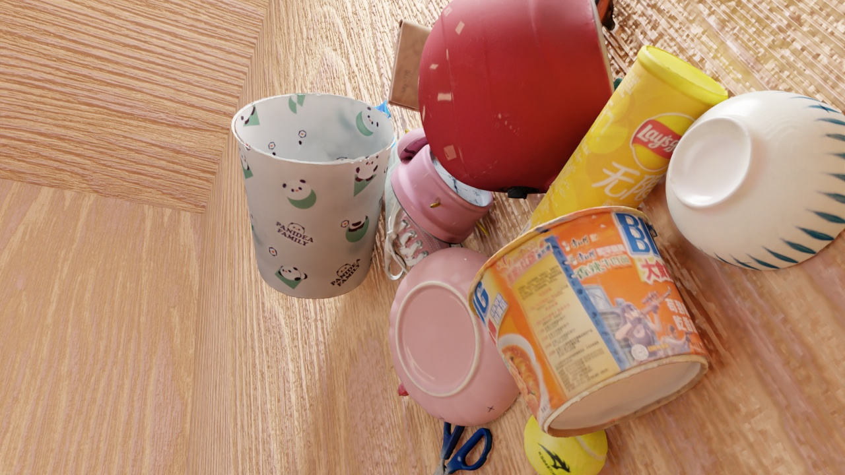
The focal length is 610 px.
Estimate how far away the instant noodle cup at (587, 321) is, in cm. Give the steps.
Endpoints: (540, 225), (625, 418)
Actual span ≈ 15.2 cm
Span in pixels = √((625 − 540)² + (418 − 225)²) = 211 px
Depth = focal length × actual span ÷ span in pixels = 610 × 15.2 ÷ 211 = 43.9 cm
